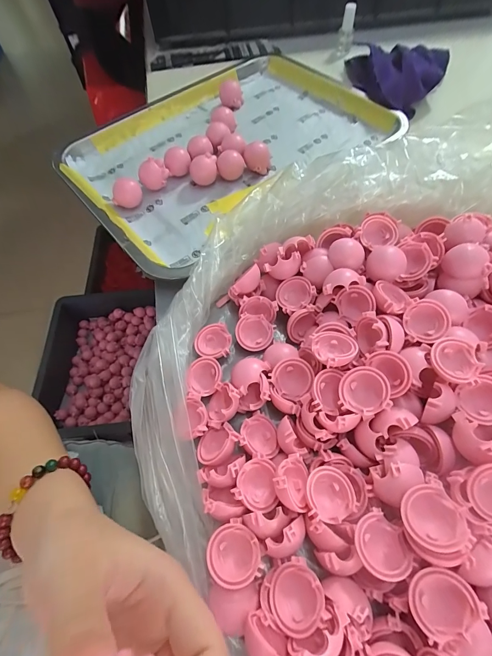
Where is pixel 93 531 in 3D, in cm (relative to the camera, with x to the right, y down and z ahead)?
(-8.0, 10.6, 17.2)

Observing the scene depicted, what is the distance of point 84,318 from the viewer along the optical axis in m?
0.98

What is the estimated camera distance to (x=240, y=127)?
41.4 centimetres

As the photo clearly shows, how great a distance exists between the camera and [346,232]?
0.27m

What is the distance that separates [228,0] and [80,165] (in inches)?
12.29

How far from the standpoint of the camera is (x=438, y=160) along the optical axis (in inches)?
11.03

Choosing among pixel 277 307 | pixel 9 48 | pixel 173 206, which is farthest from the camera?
pixel 9 48

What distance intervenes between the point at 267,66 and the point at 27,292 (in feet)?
5.32

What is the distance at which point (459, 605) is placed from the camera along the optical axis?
15.9 centimetres

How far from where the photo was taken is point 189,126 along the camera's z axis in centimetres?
42.3

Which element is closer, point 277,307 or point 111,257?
point 277,307

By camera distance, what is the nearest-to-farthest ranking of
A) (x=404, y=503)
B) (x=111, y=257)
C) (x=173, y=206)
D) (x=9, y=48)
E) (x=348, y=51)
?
(x=404, y=503) → (x=173, y=206) → (x=348, y=51) → (x=111, y=257) → (x=9, y=48)

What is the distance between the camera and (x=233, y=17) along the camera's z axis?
474mm

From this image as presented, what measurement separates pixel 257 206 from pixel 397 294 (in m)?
0.14

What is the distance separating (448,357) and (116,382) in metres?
0.82

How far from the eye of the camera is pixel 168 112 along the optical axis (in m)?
0.41

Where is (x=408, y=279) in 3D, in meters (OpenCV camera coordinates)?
(0.123, -0.037, 0.248)

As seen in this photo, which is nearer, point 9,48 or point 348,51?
point 348,51

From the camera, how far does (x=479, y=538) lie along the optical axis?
0.17 metres

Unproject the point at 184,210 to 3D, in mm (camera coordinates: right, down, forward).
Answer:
(-65, -124, 347)

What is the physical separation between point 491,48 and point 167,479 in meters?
0.78

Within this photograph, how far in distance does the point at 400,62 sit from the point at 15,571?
64.9 centimetres

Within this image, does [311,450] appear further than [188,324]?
No
